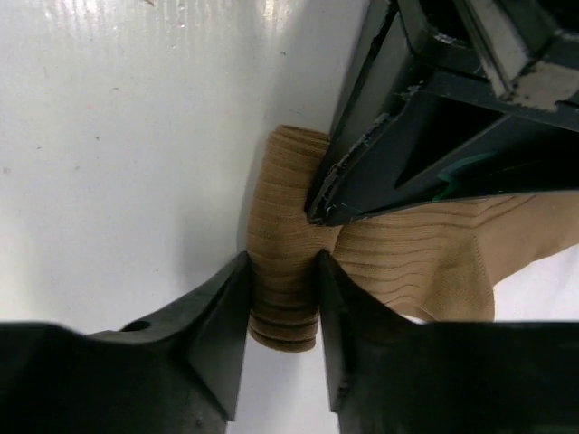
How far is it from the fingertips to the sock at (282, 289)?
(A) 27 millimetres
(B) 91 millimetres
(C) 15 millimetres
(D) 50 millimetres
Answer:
C
